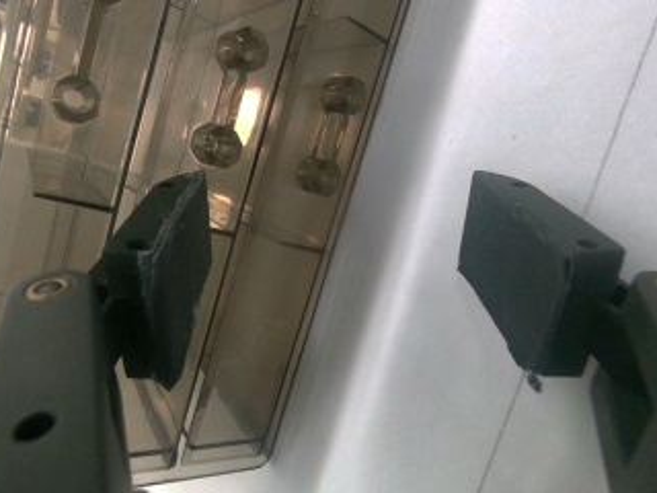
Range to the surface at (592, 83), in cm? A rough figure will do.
10 centimeters.
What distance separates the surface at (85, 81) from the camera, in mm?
96 millimeters.
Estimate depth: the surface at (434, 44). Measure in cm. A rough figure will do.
13 centimeters.
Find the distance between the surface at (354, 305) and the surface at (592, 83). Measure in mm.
85 millimeters.
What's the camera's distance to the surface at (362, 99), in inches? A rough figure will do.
5 inches.
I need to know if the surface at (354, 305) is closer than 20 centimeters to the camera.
Yes.
